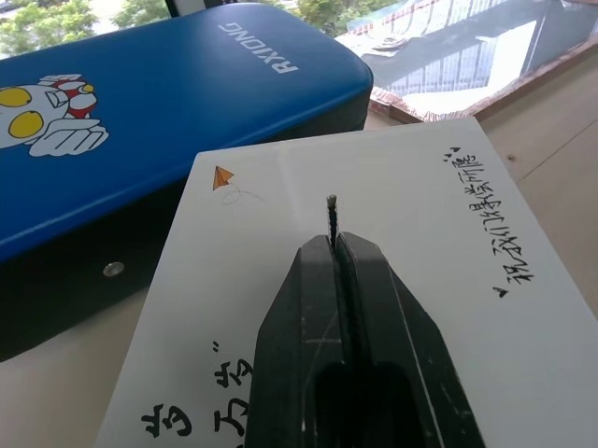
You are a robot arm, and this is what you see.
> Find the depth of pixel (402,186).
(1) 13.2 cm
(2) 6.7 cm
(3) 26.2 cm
1
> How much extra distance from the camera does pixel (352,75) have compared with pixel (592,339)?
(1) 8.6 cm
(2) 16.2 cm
2
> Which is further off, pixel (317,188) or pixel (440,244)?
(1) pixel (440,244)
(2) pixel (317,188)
2
